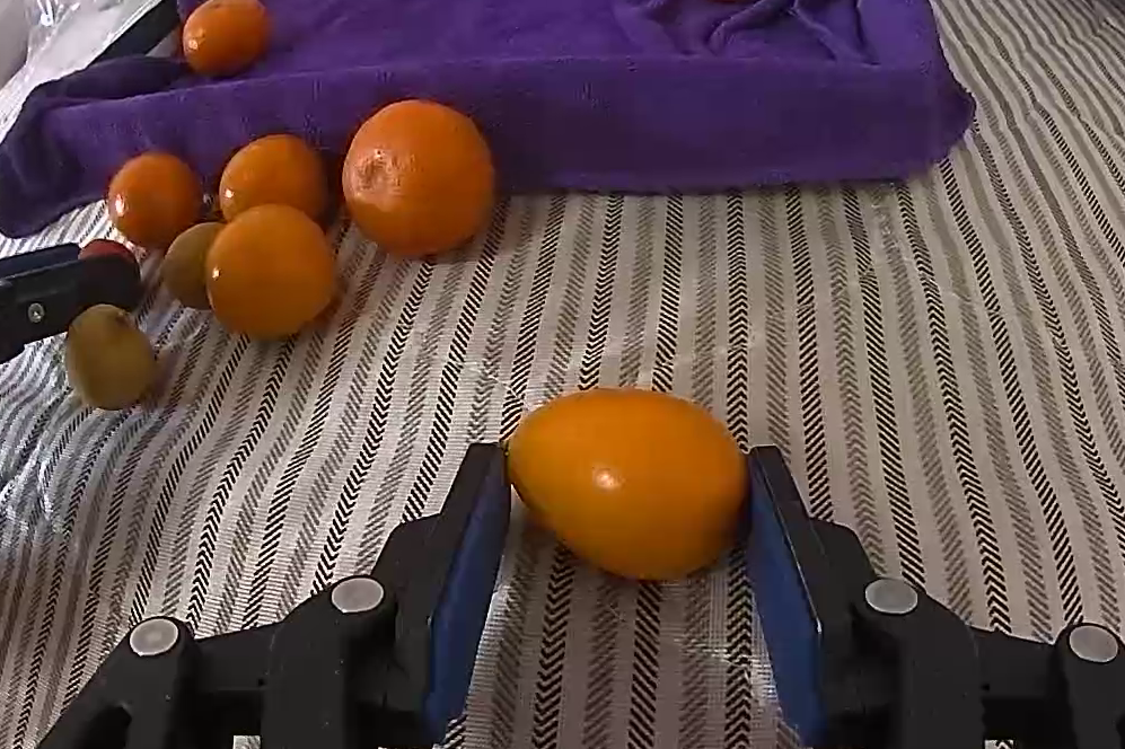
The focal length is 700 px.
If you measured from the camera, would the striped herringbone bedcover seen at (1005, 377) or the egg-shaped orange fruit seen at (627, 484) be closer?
egg-shaped orange fruit
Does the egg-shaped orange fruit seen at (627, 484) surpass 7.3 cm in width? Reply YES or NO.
NO
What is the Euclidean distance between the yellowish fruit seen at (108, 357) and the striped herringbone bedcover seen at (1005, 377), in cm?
22.0
